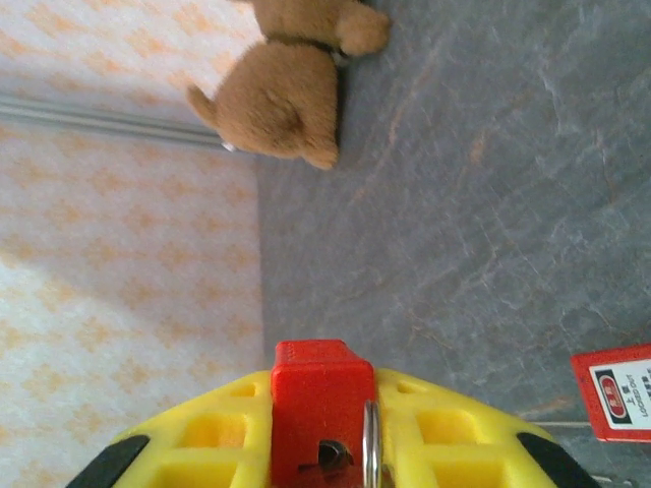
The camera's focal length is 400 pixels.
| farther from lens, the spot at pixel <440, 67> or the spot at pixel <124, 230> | spot at pixel <124, 230> |
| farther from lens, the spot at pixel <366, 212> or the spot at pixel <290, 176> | spot at pixel <290, 176> |
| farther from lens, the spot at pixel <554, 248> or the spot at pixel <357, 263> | spot at pixel <357, 263> |
